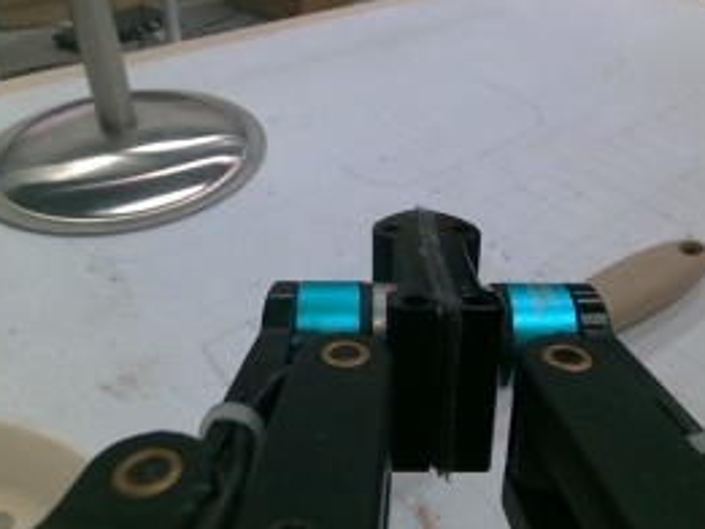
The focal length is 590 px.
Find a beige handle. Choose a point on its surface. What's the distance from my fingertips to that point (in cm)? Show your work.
Where the fingertips would meet: pixel (414, 273), depth ≈ 11.4 cm
Beige handle: pixel (641, 284), depth ≈ 22.2 cm
Forward = object depth - fingertip depth = 22.2 - 11.4 = 10.8 cm
Right of the fingertips ≈ 9.5 cm
Down from the fingertips ≈ 1.2 cm
Total distance = sqrt(forward^2 + right^2 + down^2) = sqrt(10.8^2 + 9.5^2 + 1.2^2) = 14.4 cm
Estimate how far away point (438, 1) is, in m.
0.546
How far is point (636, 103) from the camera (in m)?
0.383
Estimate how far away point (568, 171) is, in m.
0.314
